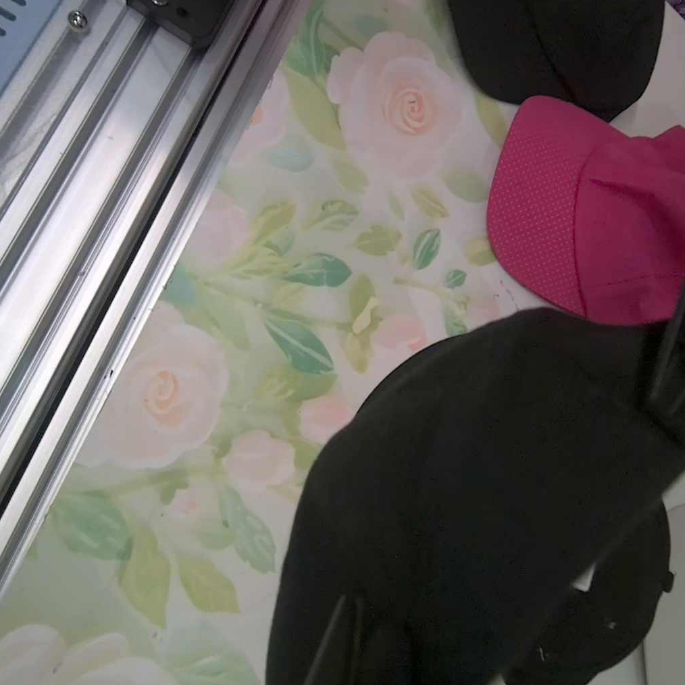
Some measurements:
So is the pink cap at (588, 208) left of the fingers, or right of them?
right
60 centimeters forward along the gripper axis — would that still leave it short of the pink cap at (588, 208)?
no
